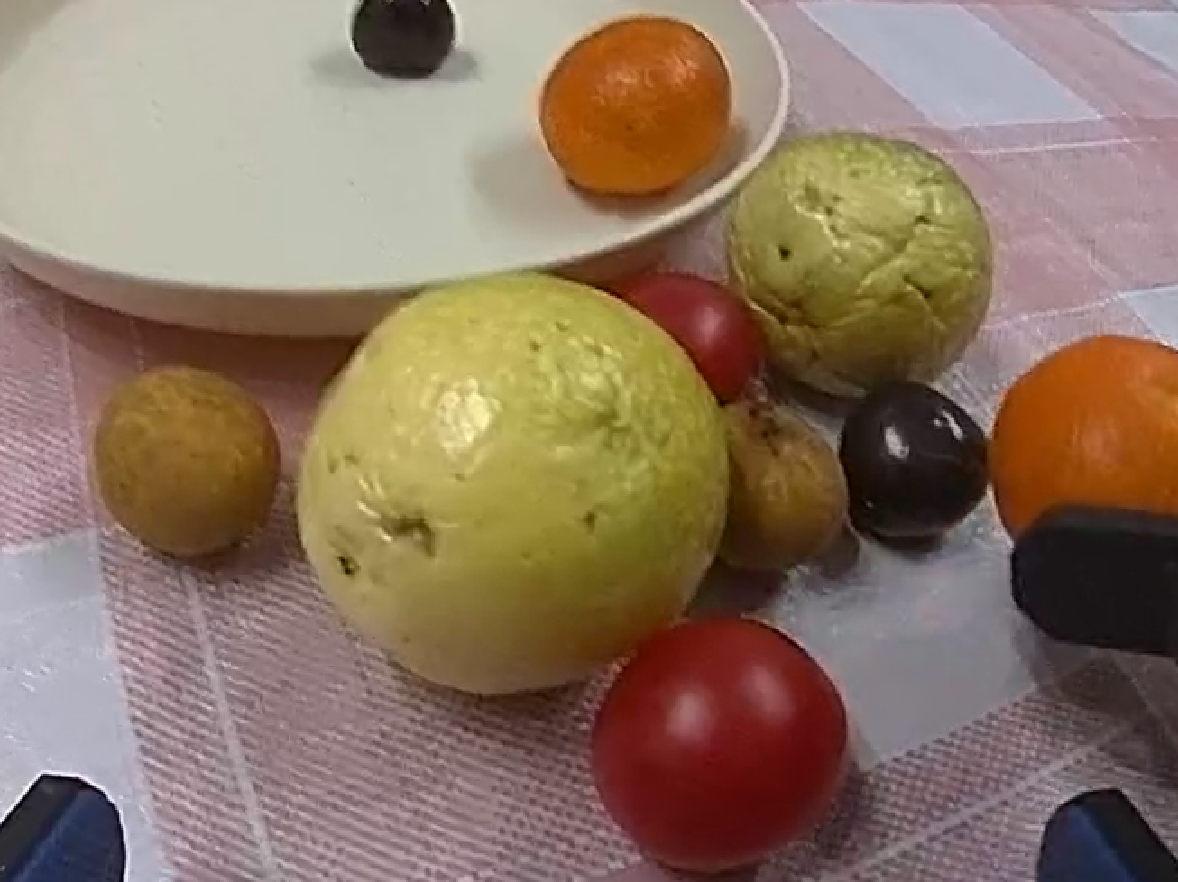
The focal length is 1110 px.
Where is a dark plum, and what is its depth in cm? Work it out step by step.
Pixel: (910, 462)
Opposite edges: (914, 383), (914, 549)
Span in pixels = 549 − 383 = 166 px
Physical span ≈ 2.7 cm
Distance from the camera = focal length × physical span / span in pixels = 1110 × 2.7 / 166 = 18.1 cm
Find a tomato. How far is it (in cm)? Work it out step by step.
Pixel: (720, 742)
Opposite edges: (627, 838), (809, 655)
Span in pixels = √((809 − 627)² + (838 − 655)²) = 258 px
Physical span ≈ 3.1 cm
Distance from the camera = focal length × physical span / span in pixels = 1110 × 3.1 / 258 = 13.3 cm
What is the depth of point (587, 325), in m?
0.128
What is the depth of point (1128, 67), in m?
0.345
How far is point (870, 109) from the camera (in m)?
0.284
